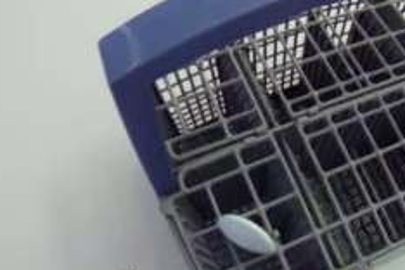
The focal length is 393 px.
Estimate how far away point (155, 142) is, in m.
0.123
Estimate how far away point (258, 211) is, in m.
0.165
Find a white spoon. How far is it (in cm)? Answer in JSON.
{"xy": [249, 227], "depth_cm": 14.1}
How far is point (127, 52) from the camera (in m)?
0.088
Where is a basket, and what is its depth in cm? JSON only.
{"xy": [404, 146], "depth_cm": 17.1}
